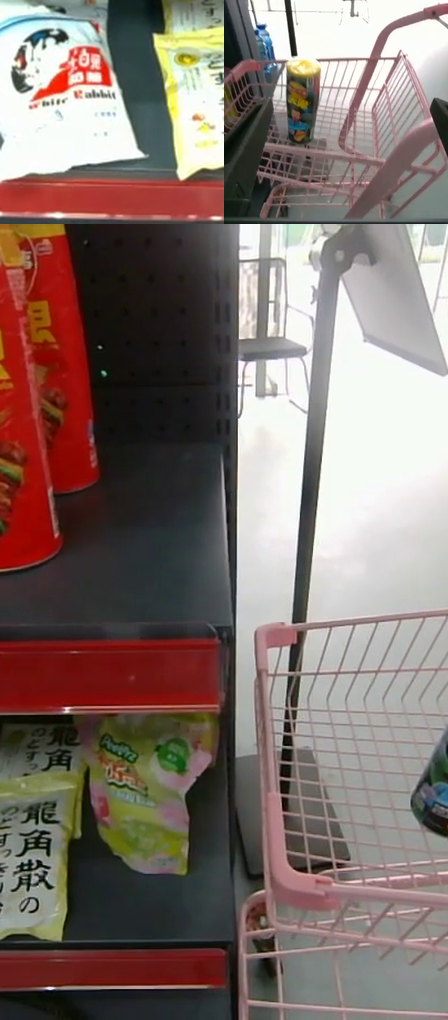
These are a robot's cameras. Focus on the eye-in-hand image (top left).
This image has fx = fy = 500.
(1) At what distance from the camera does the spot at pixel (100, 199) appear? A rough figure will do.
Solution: Approx. 44 centimetres
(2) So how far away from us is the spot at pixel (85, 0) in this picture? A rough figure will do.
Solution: Approx. 60 centimetres
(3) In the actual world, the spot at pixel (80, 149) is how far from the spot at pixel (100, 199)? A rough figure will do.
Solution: Approx. 5 centimetres
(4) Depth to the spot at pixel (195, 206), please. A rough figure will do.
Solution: Approx. 44 centimetres
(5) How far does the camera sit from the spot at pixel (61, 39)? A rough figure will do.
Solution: Approx. 47 centimetres
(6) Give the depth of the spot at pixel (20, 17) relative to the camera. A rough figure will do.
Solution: Approx. 48 centimetres
